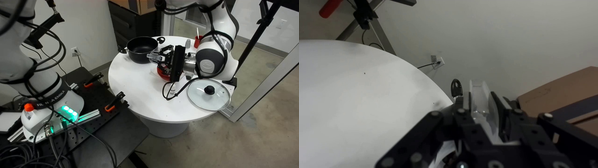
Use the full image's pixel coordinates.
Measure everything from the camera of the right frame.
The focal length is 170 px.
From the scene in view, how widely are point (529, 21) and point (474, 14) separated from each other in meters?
0.440

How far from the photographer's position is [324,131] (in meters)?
0.262

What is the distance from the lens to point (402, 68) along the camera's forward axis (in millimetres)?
513

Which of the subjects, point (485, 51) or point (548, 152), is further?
point (485, 51)

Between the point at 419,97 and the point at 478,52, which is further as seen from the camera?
the point at 478,52

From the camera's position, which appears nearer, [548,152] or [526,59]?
[548,152]

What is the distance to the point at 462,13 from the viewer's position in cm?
144.4

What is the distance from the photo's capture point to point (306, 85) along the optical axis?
270 millimetres

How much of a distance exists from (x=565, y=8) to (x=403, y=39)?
1.370m

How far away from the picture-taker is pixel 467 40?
1534 mm

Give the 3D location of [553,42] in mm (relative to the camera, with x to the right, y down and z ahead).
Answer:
(846, -336, 1379)

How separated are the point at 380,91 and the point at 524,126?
0.355 m

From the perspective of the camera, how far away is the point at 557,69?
146.1cm

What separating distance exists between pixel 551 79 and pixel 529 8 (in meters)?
0.647

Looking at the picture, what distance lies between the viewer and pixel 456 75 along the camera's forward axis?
5.596 ft

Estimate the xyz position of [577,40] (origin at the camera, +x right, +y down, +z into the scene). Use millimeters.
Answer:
(1006, -342, 1330)

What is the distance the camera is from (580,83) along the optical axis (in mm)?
1270

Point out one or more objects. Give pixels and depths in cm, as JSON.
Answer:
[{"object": "wall", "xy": [497, 42], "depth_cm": 147.6}]
